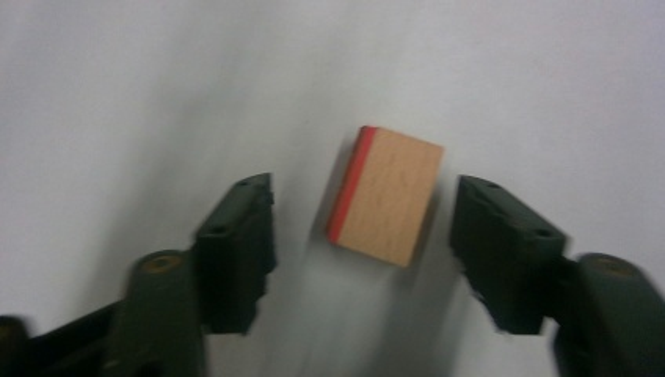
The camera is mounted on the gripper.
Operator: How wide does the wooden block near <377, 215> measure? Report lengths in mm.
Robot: 24
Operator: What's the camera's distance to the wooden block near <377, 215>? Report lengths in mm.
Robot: 94
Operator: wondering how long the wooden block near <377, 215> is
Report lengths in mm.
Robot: 35
